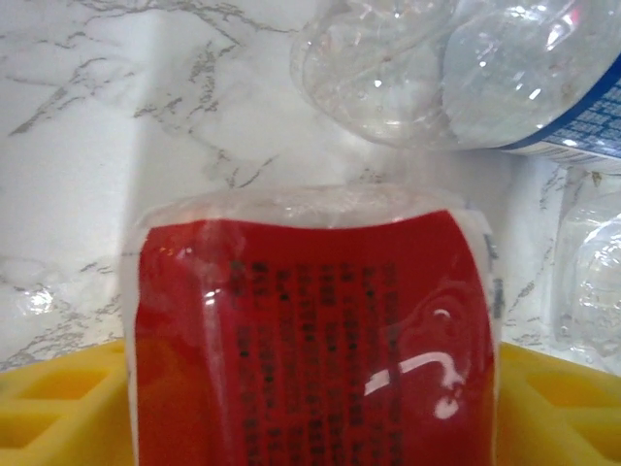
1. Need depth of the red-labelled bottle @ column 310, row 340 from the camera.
56mm
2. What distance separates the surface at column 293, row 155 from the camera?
101mm
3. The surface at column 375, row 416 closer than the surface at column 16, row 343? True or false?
true
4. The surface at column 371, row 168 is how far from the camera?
105mm
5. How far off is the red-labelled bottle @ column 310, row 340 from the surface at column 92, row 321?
64mm
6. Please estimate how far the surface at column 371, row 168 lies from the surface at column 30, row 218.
86mm
